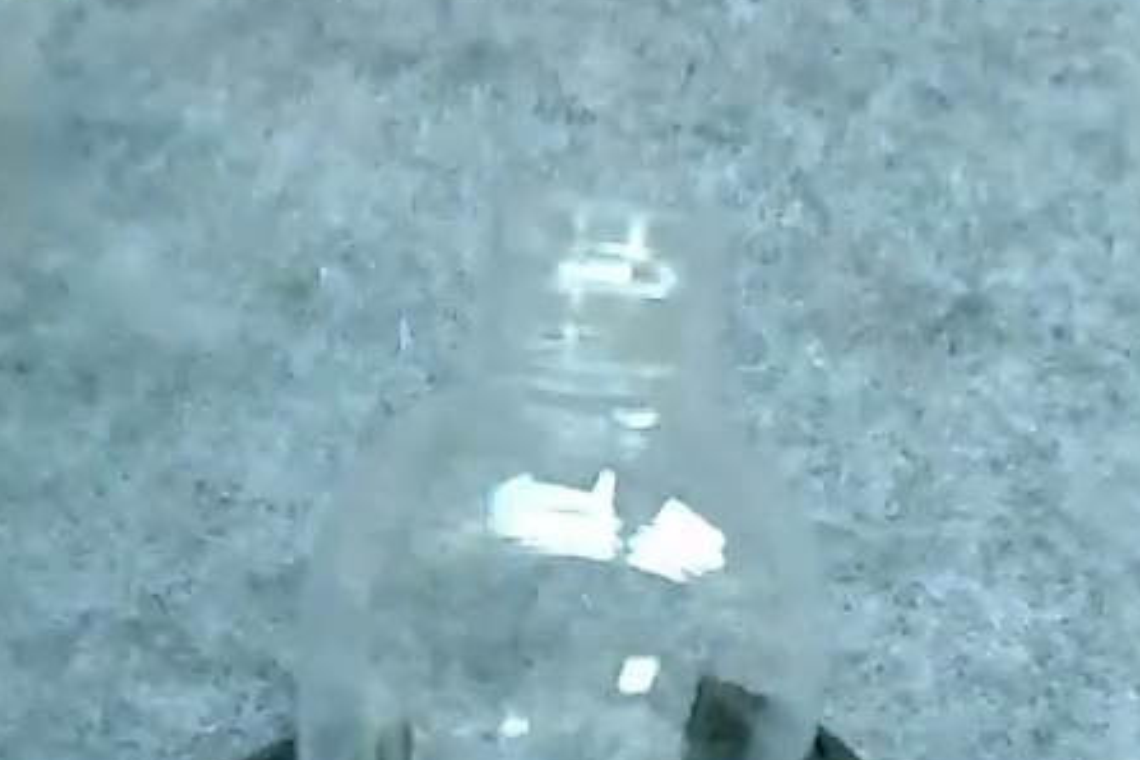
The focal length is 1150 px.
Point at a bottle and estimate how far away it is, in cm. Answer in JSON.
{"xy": [562, 659], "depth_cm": 13.5}
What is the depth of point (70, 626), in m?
0.135
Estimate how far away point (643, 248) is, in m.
0.151
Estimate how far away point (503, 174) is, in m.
0.150
